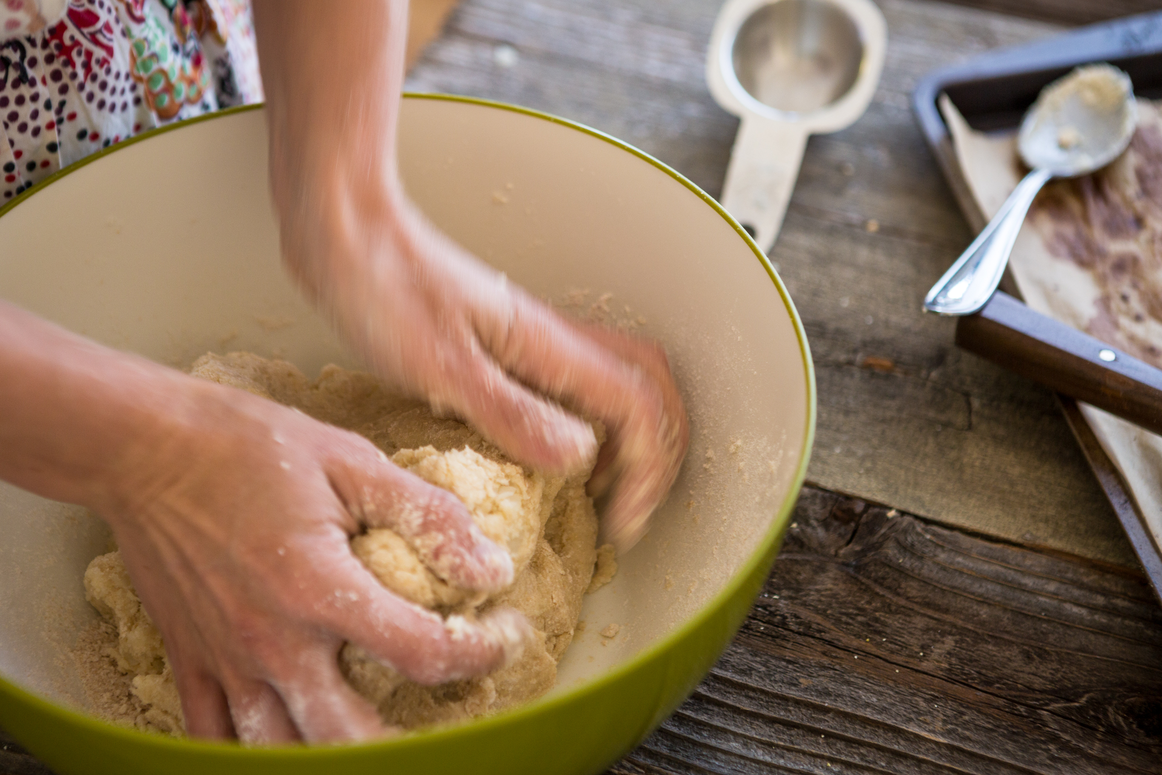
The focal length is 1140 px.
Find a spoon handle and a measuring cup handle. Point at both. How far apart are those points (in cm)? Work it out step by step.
Spoon handle: at (986, 255), depth ≈ 54.4 cm
Measuring cup handle: at (762, 175), depth ≈ 61.3 cm
Gap in the image plane ≈ 10.8 cm
Depth gap = 61.3 - 54.4 = 6.9 cm
Distance = √(gap in the image plane² + depth gap²) = √(10.8² + 6.9²) = 12.8 cm
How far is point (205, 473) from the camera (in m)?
0.36
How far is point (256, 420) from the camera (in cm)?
37.1
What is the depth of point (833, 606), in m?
0.47
